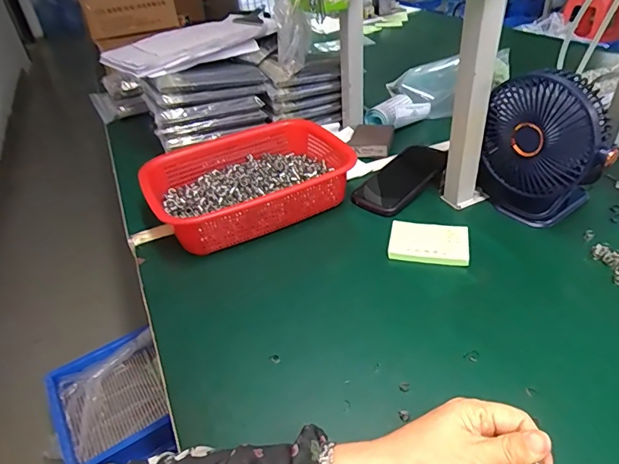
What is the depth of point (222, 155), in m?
0.610
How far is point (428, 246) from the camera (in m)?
0.540
